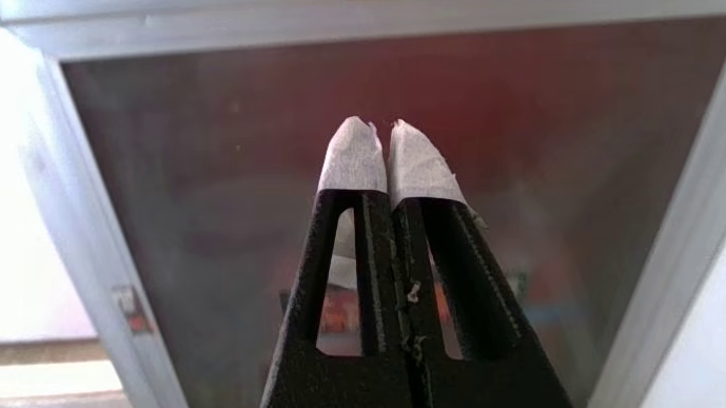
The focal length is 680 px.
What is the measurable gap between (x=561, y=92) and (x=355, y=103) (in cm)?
17.6

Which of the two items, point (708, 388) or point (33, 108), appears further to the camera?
point (708, 388)

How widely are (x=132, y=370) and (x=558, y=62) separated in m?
0.620

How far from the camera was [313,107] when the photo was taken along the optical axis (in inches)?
23.05

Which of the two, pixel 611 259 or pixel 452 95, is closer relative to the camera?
pixel 452 95

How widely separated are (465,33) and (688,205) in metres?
0.326

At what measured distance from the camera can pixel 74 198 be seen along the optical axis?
638mm

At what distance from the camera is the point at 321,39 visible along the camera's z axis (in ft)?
1.752

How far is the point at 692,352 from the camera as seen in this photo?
2.787ft

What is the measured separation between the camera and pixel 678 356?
88.6 cm

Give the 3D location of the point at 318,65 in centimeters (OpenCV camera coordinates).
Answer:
(-3.6, -11.2, 55.4)

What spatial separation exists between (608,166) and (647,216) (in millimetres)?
98

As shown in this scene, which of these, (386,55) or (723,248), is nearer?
(386,55)

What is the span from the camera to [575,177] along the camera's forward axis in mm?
673

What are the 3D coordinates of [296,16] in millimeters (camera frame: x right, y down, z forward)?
(-50, -143, 516)

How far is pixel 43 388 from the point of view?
47.60 inches

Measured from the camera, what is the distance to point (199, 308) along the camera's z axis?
0.777m

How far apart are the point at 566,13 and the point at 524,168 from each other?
0.170m

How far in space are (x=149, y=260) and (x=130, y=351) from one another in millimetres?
168

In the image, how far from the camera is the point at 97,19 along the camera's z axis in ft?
1.664

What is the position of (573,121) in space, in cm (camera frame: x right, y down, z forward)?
(18.8, -7.4, 62.1)
